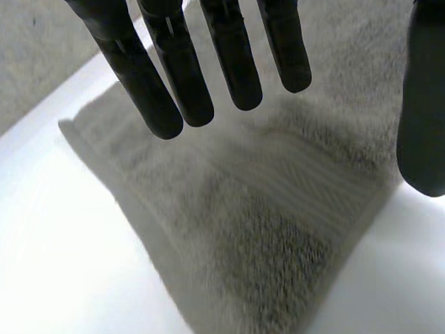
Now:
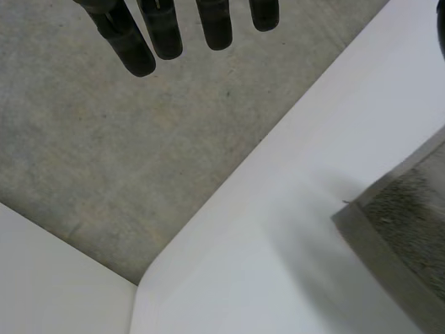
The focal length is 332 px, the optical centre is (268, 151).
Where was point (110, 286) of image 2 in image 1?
out of view
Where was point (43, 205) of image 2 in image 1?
out of view
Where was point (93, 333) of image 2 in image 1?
out of view
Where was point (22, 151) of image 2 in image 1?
out of view
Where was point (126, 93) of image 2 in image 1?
out of view
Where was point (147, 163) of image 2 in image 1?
out of view
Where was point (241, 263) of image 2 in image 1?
[28, 166]
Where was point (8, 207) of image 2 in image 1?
out of view
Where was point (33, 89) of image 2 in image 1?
out of view
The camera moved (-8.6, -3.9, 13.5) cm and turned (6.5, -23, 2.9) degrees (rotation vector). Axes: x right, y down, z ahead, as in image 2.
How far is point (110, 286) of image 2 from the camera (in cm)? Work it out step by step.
Same point in image 1: out of view, so can't triangulate
Depth by eye ≈ 52.9 cm
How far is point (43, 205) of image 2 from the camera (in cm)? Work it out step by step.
Same point in image 1: out of view, so can't triangulate
Depth by eye ≈ 52.6 cm
